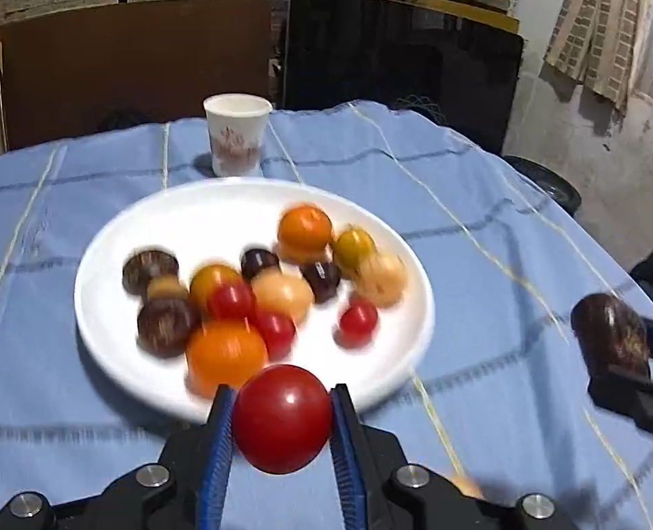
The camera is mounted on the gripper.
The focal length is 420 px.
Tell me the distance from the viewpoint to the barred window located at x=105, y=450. I don't see any barred window in this image.
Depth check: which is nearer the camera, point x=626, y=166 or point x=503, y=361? point x=503, y=361
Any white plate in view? yes
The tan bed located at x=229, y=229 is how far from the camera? There isn't a tan bed in this view.
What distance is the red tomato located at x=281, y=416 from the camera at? approximately 9.9 cm
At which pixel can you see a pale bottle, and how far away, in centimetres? I can't tell, because I don't see any pale bottle.
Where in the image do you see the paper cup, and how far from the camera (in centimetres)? x=237, y=133, 41.5 cm
